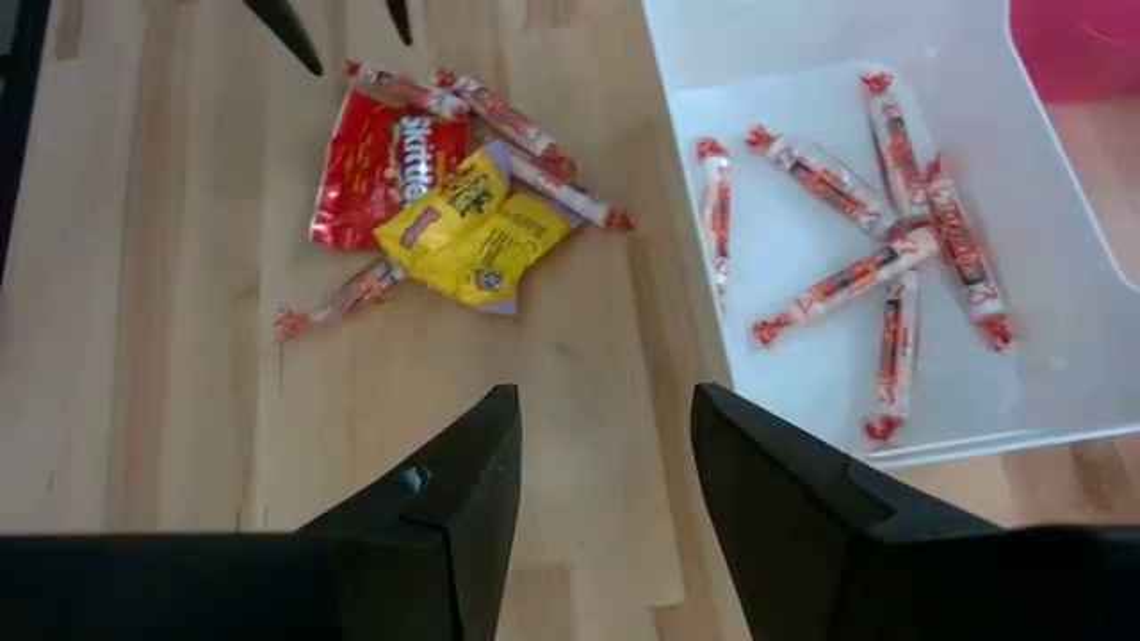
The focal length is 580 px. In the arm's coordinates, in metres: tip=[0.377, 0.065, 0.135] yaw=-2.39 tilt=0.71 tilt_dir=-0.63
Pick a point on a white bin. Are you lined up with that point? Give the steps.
White bin: pixel (1069, 401)
Going straight down, the gripper lands at: (643, 472)
Offset right in the image: about 0.148 m
Offset up in the image: about 0.021 m
Image right, in the arm's axes = (cos(yaw), sin(yaw)) = (cos(-2.39), sin(-2.39)) = (-0.731, -0.683)
Image up, in the arm's axes = (-sin(yaw), cos(yaw)) = (0.683, -0.731)
Move = offset right * image right + offset up * image up = 0.148 * (-0.731, -0.683) + 0.021 * (0.683, -0.731) = (-0.094, -0.116) m
Target = tip + move = (0.377, 0.065) + (-0.094, -0.116) = (0.283, -0.051) m
Length of the move = sqrt((-0.094)^2 + (-0.116)^2) = 0.149 m
Lined up (within 0.02 m)? 0.149 >= 0.02, so no
